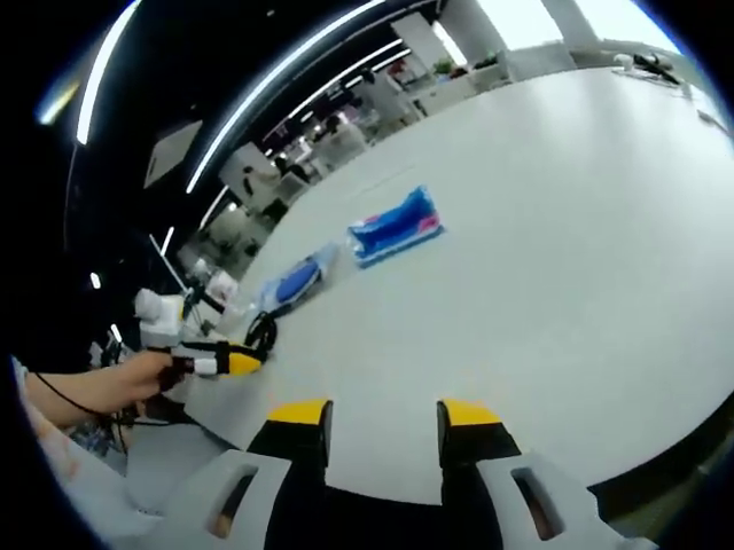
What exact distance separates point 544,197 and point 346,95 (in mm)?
3378

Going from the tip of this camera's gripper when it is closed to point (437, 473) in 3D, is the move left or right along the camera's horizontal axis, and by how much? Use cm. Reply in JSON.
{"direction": "right", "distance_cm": 2.6}

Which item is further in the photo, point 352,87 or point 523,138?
point 352,87

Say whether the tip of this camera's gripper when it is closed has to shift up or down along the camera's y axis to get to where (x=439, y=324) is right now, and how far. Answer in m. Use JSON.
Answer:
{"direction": "up", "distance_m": 0.023}

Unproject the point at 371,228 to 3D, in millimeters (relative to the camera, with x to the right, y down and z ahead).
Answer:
(-12, -81, 334)

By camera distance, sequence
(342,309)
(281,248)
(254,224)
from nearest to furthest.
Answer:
(342,309) < (281,248) < (254,224)

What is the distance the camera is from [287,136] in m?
2.927

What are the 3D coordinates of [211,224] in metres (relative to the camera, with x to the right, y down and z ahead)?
(-3.534, -1.314, 4.100)

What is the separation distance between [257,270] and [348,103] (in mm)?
2995

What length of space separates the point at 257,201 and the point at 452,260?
138.71 inches

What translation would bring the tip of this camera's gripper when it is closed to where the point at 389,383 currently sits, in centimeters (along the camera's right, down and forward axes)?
(-0.3, 2.5, 6.2)

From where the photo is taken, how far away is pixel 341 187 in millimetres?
752

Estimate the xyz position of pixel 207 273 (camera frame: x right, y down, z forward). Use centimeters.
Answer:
(-39.2, -3.0, 45.1)

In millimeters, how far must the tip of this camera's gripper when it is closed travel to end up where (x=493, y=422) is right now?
63

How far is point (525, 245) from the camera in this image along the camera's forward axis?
0.629 ft

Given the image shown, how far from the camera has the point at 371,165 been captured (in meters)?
0.725

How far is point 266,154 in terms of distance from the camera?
13.164ft

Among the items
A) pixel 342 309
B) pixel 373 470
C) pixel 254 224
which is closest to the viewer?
pixel 373 470

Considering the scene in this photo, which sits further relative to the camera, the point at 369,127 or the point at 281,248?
the point at 369,127

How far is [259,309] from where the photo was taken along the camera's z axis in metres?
0.438

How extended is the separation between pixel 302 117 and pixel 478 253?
12.721ft

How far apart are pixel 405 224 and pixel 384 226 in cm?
2.9

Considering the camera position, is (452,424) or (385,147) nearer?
(452,424)

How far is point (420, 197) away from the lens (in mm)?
293

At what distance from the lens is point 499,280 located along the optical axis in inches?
7.43

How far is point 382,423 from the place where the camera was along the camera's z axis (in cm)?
16.7

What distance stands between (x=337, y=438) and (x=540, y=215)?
0.286 m
